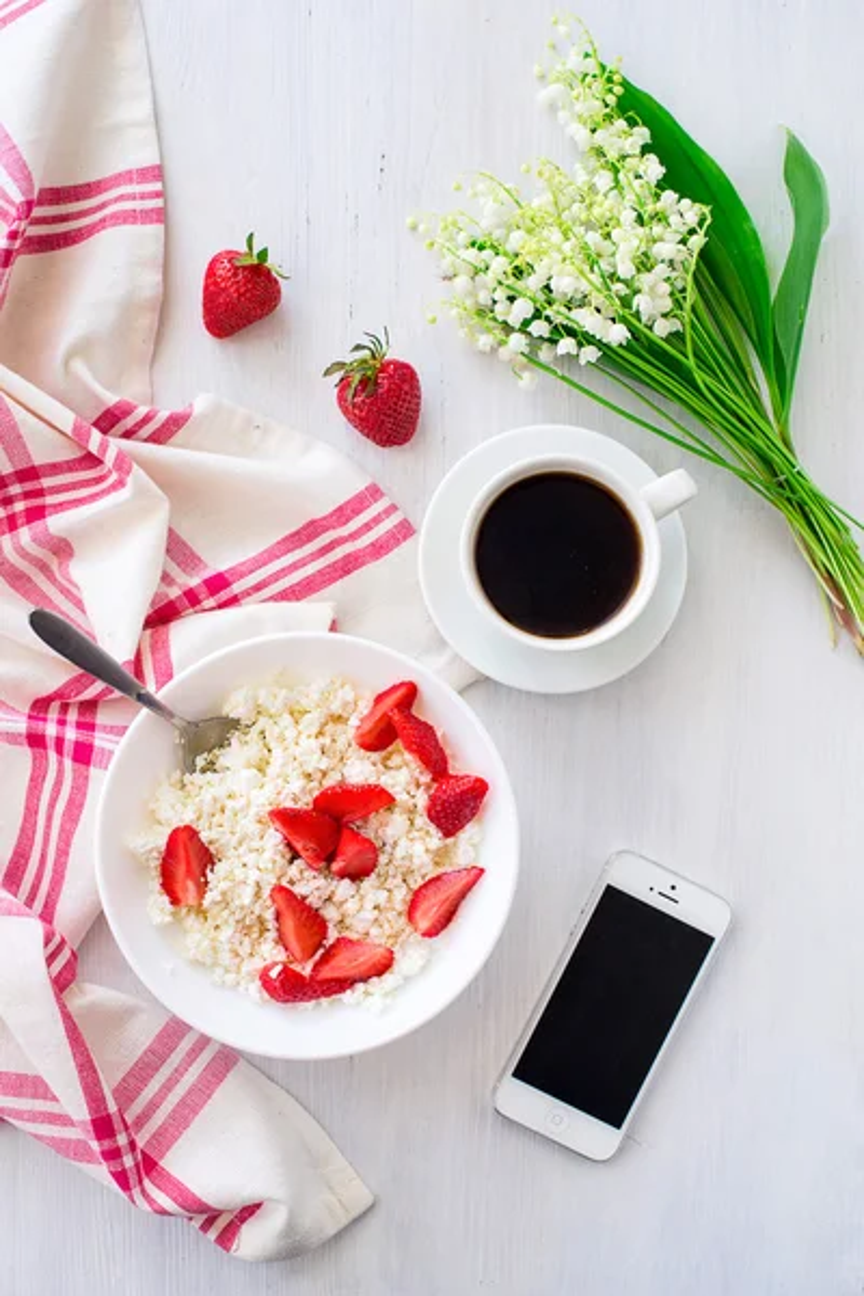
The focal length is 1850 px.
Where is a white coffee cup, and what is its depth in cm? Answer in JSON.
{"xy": [636, 508], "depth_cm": 74.2}
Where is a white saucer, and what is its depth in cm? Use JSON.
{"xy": [469, 616], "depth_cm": 78.0}
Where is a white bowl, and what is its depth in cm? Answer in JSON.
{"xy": [165, 940], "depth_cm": 75.5}
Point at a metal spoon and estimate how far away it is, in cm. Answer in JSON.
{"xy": [128, 685], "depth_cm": 73.3}
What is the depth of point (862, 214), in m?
0.811
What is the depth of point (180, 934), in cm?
75.9
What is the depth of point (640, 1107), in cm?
81.7
